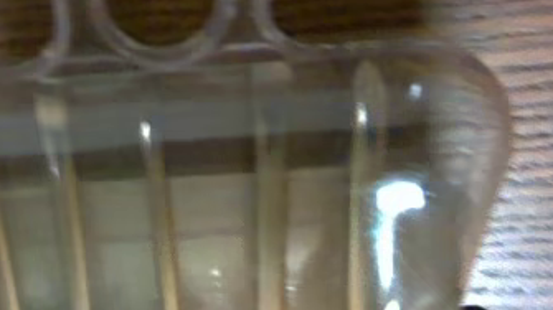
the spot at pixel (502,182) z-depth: 9.4 centimetres
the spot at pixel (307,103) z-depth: 7.4 centimetres
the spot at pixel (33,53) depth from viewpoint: 7.0 centimetres
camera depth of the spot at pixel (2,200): 6.9 centimetres
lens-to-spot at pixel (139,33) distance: 7.2 centimetres
